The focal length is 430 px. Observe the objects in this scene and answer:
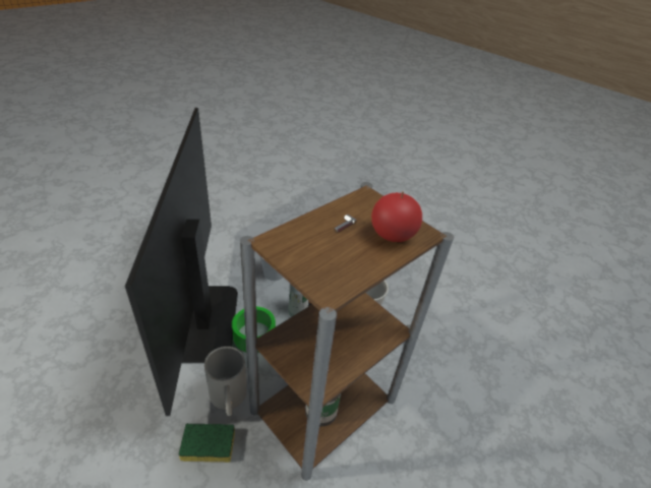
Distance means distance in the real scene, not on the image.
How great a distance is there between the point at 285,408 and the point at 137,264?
442mm

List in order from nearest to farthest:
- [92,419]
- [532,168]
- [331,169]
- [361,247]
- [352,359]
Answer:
[361,247] < [352,359] < [92,419] < [331,169] < [532,168]

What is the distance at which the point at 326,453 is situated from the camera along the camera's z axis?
79.1cm

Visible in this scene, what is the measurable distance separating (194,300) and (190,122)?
366mm

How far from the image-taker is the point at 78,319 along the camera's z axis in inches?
38.47

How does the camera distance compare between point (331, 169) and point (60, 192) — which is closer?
point (60, 192)

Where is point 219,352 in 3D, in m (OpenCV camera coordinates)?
(-0.204, 0.208, 0.836)

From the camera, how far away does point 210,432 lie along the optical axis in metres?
0.783

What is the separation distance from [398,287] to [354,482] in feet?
1.650

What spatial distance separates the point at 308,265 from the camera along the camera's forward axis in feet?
1.764

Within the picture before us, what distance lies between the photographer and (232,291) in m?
1.066

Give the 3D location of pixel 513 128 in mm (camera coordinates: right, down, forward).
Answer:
(845, -520, 1956)

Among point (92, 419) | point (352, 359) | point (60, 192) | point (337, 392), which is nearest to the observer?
point (337, 392)

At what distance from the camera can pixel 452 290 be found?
114.6cm

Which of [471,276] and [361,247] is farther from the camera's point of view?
[471,276]

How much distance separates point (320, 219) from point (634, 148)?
1.909 m

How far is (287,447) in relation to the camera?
31.25 inches

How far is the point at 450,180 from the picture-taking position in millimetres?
1569

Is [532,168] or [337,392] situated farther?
[532,168]

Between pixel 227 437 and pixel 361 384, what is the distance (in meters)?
0.286

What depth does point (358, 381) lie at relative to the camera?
2.982 feet

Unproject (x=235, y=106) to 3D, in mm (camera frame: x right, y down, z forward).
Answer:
(-392, -600, 1892)

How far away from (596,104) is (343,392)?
87.33 inches
